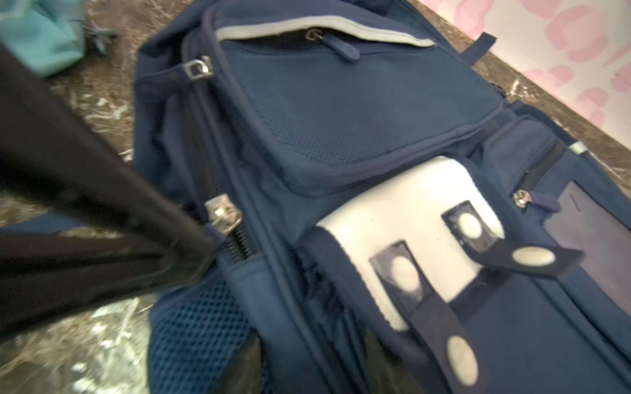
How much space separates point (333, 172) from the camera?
0.103m

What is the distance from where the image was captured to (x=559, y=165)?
0.590 feet

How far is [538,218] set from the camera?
0.153m

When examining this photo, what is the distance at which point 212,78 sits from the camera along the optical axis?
0.114m

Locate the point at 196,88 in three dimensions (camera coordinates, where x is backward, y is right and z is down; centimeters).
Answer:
(-11.5, -6.1, -5.3)

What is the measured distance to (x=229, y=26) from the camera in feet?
0.390

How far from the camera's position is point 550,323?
0.110 meters

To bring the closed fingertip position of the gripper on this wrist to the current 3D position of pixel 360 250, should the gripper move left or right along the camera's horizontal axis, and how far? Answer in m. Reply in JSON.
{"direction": "right", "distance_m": 0.021}

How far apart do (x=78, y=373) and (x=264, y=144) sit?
194 mm

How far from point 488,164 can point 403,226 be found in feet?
0.336

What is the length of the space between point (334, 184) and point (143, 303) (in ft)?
0.563

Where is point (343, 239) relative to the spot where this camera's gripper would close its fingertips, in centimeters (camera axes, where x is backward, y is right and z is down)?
(-0.1, 1.4, -3.3)

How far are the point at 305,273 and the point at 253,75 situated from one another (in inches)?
3.89

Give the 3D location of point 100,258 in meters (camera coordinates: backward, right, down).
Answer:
(-0.068, -0.066, 0.018)

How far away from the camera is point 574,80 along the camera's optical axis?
0.335 meters

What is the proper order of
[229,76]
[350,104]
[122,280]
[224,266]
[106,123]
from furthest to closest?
[106,123]
[350,104]
[229,76]
[224,266]
[122,280]

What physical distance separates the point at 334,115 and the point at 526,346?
141 mm

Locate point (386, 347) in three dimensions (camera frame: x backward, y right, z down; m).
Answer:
(-0.076, 0.025, 0.048)

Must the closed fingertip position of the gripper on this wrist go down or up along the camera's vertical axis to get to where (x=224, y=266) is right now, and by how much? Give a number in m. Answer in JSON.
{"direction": "up", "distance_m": 0.025}

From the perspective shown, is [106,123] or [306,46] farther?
[106,123]

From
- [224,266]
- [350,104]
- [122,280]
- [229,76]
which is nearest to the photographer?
[122,280]

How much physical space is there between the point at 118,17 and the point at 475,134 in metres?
0.424

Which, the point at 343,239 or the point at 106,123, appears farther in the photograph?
the point at 106,123

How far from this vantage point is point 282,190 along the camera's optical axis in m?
0.106

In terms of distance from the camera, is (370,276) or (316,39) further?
(316,39)

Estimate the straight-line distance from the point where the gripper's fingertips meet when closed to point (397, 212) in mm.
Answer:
63

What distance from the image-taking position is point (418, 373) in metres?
0.076
